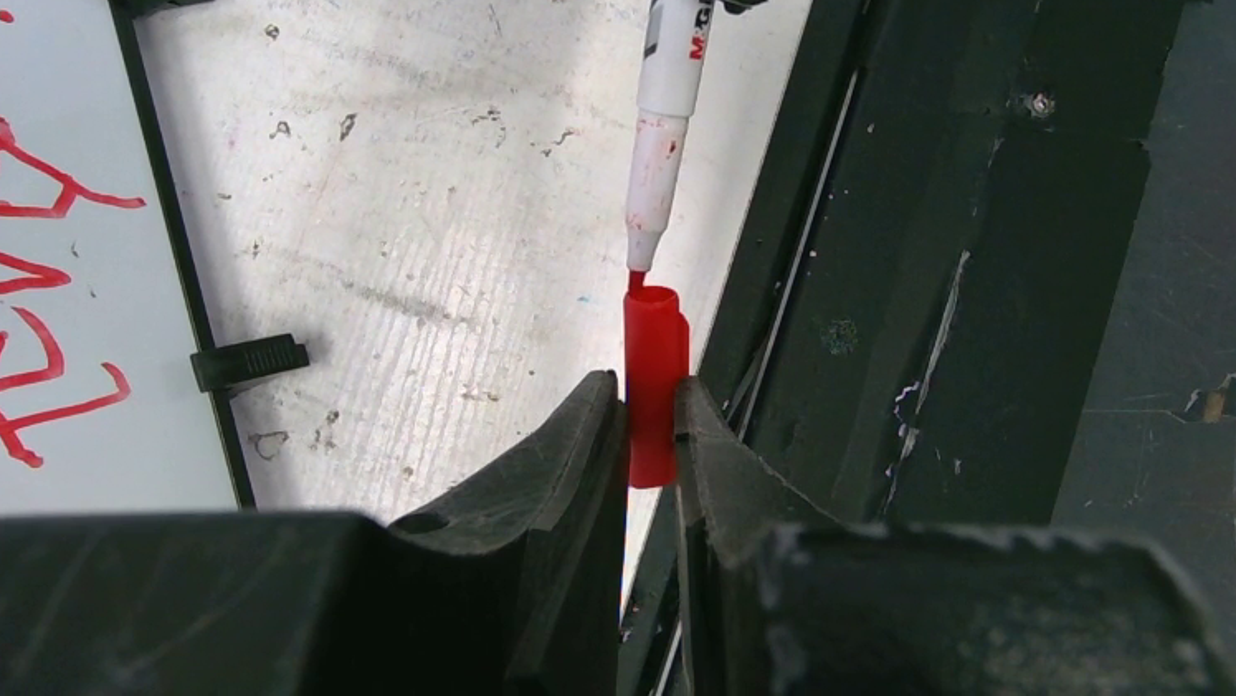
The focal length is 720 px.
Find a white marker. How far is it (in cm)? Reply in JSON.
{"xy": [683, 5], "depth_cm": 11.0}
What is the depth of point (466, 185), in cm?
27.3
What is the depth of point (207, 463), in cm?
23.2
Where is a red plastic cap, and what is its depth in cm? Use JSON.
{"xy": [653, 323], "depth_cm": 13.7}
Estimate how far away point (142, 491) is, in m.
0.215
